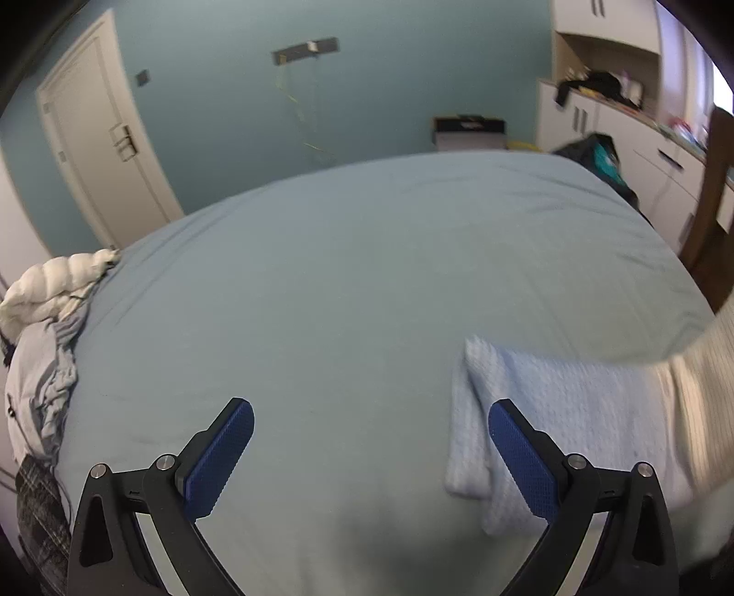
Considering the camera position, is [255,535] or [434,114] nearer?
[255,535]

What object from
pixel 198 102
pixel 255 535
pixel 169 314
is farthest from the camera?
pixel 198 102

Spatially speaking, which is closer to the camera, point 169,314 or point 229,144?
point 169,314

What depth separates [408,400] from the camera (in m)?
0.291

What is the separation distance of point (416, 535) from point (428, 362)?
7.45 inches

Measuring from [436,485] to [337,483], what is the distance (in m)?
0.097

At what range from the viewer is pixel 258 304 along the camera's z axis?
1.386 feet

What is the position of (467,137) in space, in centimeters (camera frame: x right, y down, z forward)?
(56.7, -104.0, 134.3)

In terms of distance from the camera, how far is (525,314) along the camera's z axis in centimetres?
32.9

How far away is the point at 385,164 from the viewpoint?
68.3cm

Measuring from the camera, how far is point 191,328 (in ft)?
1.356

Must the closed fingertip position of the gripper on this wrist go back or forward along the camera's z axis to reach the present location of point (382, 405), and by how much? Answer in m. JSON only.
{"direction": "forward", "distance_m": 0.161}

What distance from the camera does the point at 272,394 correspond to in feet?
1.042

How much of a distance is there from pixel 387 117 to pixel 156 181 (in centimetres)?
156.4

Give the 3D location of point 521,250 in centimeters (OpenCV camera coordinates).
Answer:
(24.5, -10.7, 40.4)

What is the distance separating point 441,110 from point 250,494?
72.86 inches

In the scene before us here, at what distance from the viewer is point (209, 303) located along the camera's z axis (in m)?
0.444

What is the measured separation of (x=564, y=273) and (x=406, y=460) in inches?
13.87

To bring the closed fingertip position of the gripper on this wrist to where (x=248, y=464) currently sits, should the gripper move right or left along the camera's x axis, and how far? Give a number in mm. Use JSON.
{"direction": "left", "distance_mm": 133}

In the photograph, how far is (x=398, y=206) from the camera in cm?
53.2

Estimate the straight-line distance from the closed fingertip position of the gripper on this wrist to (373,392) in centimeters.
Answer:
17.8

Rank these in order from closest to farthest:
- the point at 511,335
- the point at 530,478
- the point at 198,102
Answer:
1. the point at 530,478
2. the point at 511,335
3. the point at 198,102

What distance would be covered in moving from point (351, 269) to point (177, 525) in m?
0.414

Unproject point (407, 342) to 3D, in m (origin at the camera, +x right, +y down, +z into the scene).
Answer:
(0.045, 0.030, 0.334)

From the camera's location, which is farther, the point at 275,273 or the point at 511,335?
the point at 275,273

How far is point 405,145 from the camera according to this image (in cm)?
147.0

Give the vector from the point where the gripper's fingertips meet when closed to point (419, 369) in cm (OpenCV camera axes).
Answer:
(5.6, 2.5, 18.1)
